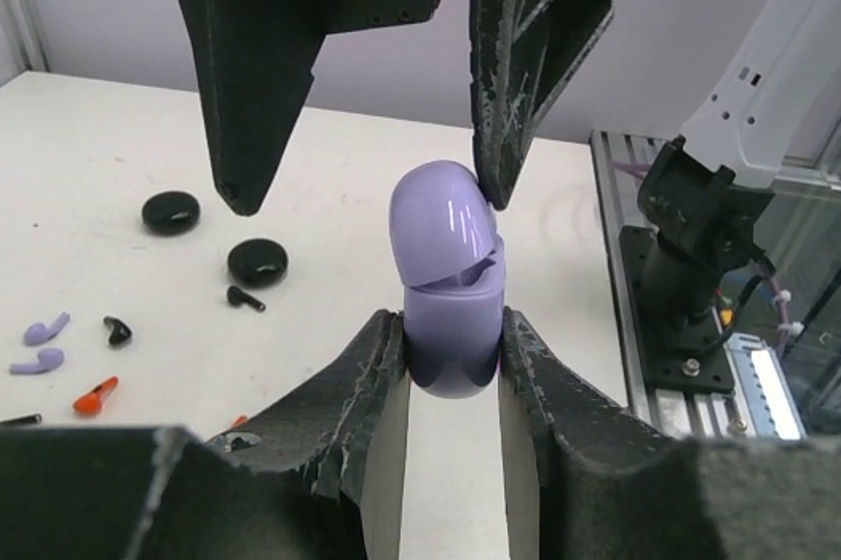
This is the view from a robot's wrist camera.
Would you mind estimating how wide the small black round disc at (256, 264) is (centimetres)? 4.8 cm, roughly.
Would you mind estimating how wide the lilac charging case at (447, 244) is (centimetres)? 2.0 cm, roughly.
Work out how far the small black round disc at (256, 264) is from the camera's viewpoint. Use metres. It's about 0.512 m away.
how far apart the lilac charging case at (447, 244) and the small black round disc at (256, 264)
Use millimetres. Around 422 mm.
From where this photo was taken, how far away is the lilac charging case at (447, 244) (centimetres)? 12.2 cm or so.
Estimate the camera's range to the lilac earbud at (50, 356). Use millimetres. Depth: 434 mm.
